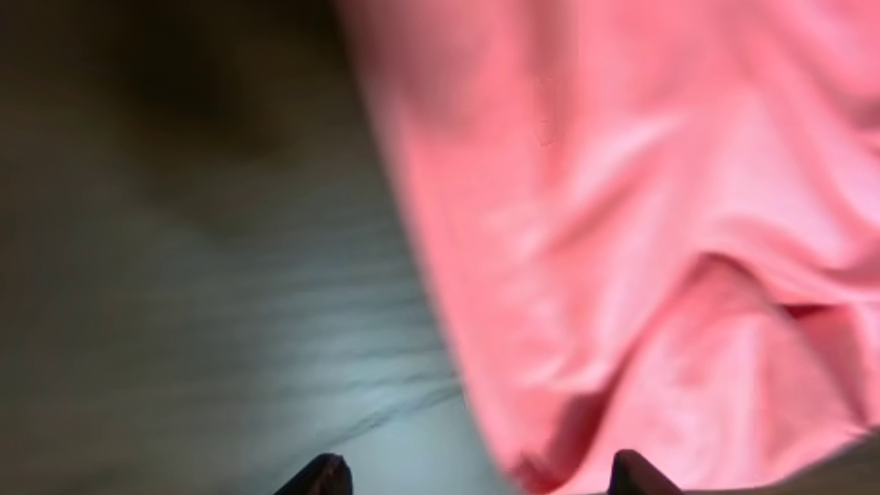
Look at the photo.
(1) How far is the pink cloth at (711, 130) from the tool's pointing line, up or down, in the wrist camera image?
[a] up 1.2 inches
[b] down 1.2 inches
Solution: a
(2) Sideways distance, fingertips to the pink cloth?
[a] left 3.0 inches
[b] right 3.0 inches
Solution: b
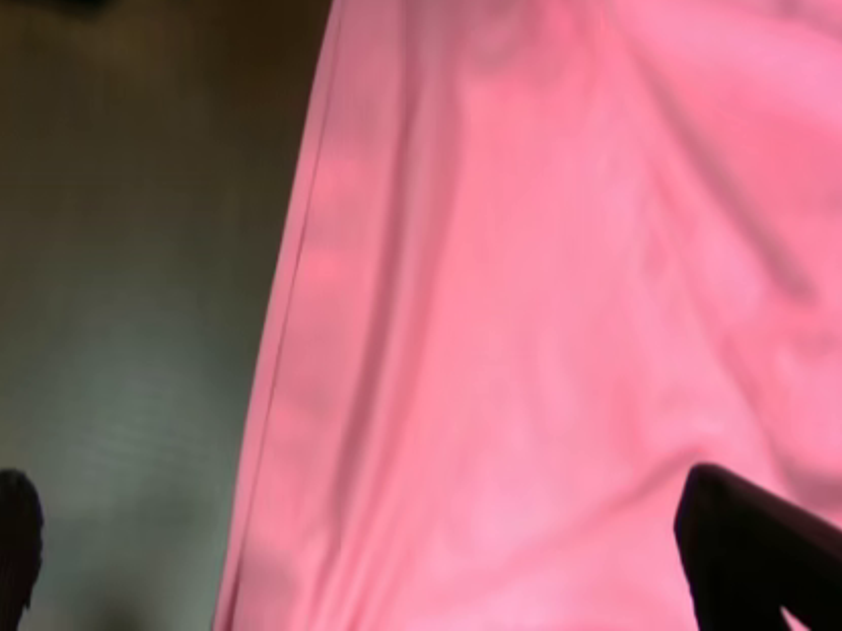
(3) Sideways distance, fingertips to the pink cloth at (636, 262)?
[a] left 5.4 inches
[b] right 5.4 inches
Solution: b
